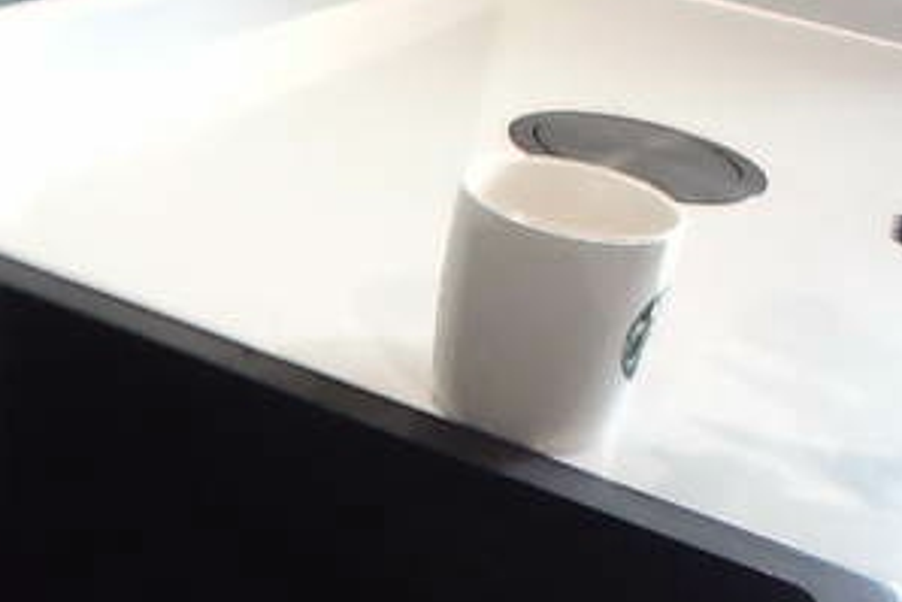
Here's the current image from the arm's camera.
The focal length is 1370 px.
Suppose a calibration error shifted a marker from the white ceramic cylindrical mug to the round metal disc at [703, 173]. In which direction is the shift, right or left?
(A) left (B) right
(B) right
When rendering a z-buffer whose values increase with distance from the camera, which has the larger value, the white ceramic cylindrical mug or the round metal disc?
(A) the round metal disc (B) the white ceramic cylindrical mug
(A) the round metal disc
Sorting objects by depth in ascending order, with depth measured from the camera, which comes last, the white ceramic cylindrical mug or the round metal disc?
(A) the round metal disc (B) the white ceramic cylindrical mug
(A) the round metal disc
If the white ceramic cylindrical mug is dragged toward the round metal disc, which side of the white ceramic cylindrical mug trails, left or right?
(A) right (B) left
(B) left
